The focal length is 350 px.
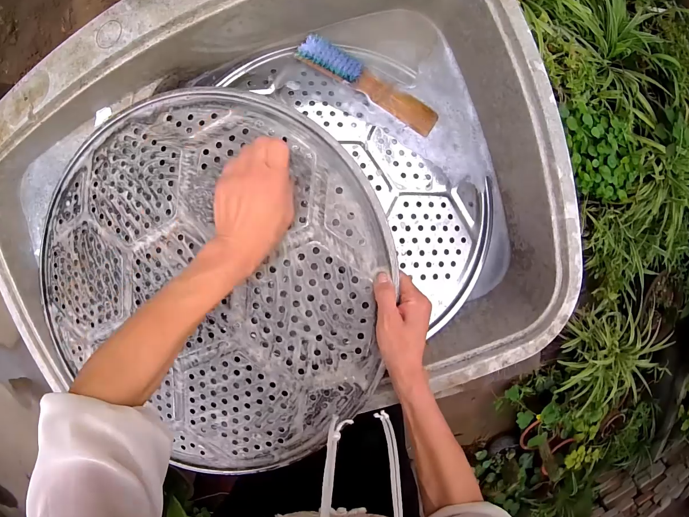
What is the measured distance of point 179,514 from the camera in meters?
0.90

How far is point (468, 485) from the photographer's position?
1.010ft

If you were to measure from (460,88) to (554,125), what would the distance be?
0.16 m

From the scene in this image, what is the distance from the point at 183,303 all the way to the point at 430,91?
41.0 cm

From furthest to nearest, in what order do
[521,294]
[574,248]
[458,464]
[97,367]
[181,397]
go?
[521,294]
[181,397]
[574,248]
[458,464]
[97,367]

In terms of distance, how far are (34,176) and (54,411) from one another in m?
0.43

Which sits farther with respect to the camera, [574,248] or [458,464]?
[574,248]

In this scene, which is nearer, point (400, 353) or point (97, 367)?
point (97, 367)

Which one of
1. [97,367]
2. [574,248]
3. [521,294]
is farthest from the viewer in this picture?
[521,294]

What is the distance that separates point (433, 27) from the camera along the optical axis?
41.1 centimetres

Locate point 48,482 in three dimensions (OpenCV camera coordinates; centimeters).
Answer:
(-19.2, 15.5, 13.6)

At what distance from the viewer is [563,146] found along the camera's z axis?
0.33m

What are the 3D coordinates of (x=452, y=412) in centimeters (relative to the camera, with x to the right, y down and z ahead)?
(47.8, 63.7, 133.7)

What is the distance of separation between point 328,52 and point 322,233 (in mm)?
250

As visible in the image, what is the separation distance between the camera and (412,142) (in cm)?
45.8

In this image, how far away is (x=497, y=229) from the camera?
0.48 meters

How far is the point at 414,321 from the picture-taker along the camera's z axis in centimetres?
36.2

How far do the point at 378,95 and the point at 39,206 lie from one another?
0.54m

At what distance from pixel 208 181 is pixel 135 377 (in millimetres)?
215

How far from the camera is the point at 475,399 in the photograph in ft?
4.31

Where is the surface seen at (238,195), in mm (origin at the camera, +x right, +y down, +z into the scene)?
(-103, -63, 331)

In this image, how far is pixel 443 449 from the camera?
13.11 inches
